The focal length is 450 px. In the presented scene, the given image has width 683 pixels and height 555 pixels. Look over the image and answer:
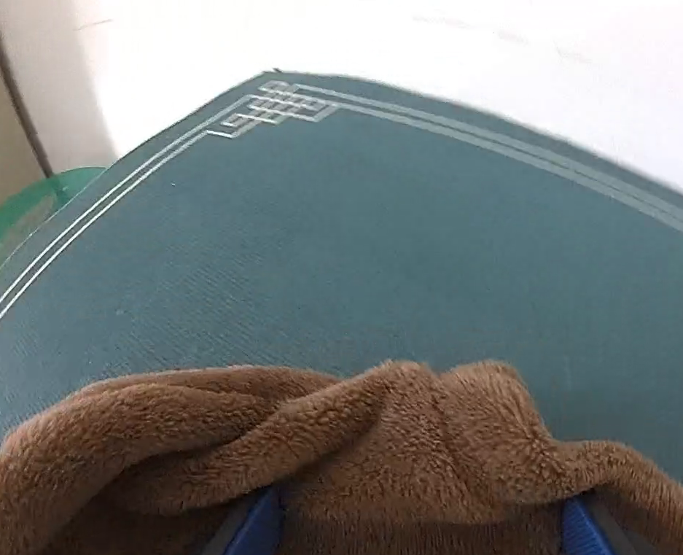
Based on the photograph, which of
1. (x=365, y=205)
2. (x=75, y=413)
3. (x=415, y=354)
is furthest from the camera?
(x=365, y=205)

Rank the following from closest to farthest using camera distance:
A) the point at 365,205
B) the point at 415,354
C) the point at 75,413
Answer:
the point at 75,413 → the point at 415,354 → the point at 365,205

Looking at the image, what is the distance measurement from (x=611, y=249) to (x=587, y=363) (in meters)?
0.077

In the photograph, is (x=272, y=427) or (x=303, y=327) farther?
(x=303, y=327)

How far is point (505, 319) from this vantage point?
0.569 feet

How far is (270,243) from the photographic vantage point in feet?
0.695

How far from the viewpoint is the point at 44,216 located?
52.0 cm

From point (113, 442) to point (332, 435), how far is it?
0.051 m

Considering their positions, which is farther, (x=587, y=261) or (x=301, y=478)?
(x=587, y=261)

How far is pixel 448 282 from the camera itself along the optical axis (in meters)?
0.189

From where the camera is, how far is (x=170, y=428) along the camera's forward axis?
0.092 m

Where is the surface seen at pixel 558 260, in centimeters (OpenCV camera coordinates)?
(10.1, -1.1, 19.5)

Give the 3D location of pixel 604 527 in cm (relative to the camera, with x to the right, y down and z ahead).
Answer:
(5.5, 5.2, 7.2)

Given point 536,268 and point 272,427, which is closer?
point 272,427

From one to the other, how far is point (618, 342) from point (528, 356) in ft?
0.146

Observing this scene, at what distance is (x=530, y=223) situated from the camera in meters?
0.213

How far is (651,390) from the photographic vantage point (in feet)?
0.478

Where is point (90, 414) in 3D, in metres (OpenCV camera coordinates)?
(-0.056, 0.026, 0.084)

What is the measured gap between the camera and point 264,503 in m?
0.095

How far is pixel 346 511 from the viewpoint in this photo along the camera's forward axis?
3.99 inches

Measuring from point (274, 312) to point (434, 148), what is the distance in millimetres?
147

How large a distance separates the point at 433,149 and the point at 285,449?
0.212 meters

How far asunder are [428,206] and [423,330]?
0.254 feet
